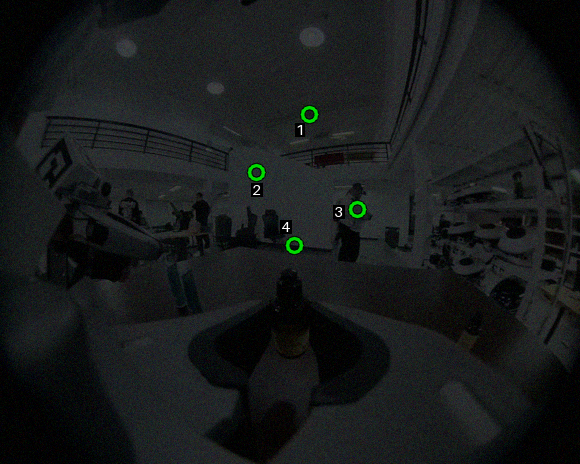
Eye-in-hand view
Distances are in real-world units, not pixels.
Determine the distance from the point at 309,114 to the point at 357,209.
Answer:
approx. 5.97 m
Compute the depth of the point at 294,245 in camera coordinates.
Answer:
approx. 3.94 m
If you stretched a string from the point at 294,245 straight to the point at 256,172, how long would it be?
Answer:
approx. 2.65 m
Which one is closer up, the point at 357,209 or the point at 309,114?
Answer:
the point at 357,209
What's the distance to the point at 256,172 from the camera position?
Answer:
approx. 4.11 m
